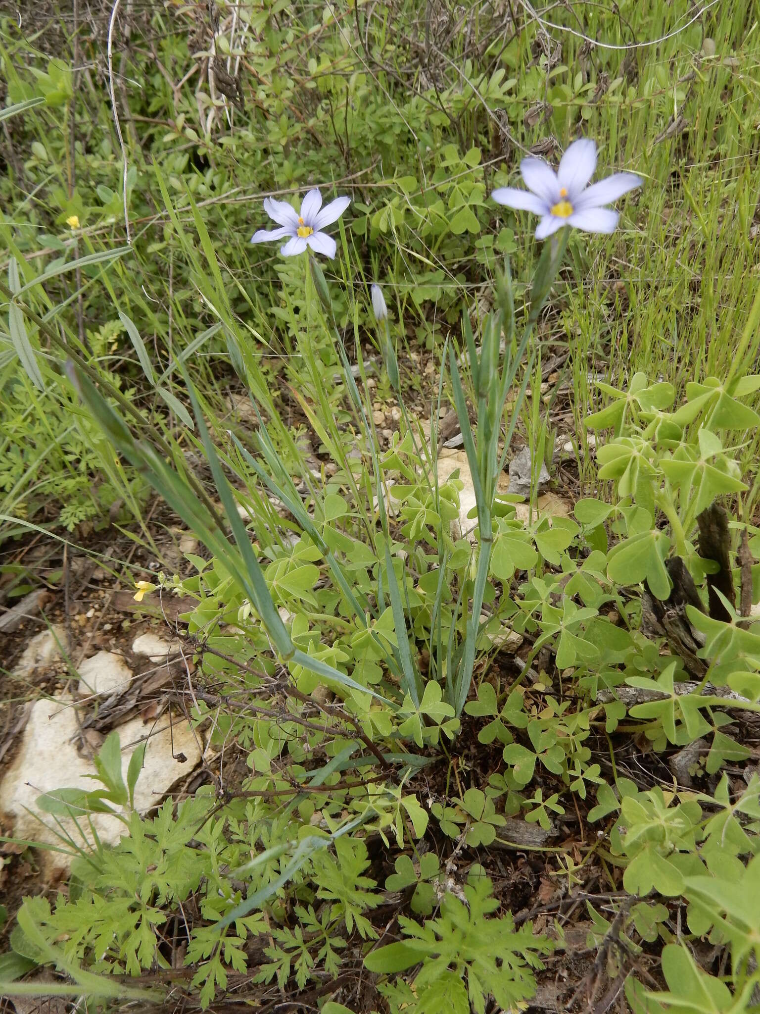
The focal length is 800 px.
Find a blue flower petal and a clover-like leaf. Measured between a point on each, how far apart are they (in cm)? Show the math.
Blue flower petal: at (607, 191), depth ≈ 13.9 cm
Clover-like leaf: at (641, 562), depth ≈ 17.4 cm
Difference across the image ≈ 6.9 cm
Depth difference = 17.4 − 13.9 = 3.5 cm
Distance = √(difference across the image² + depth difference²) = √(6.9² + 3.5²) = 7.7 cm
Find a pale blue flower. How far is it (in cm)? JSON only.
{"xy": [568, 192], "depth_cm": 14.5}
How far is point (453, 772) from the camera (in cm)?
20.4
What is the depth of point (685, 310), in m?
0.259
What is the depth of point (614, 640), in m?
0.191
